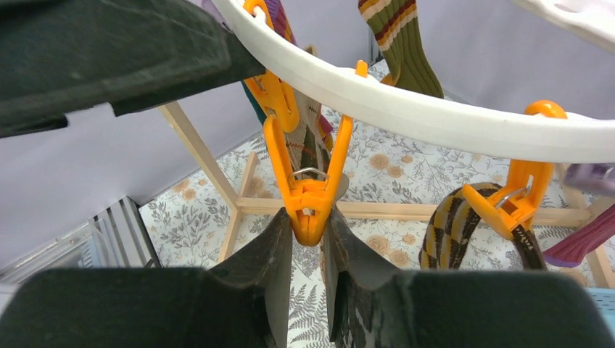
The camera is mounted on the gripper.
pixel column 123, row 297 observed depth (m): 0.03
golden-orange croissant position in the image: not in view
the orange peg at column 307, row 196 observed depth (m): 0.12
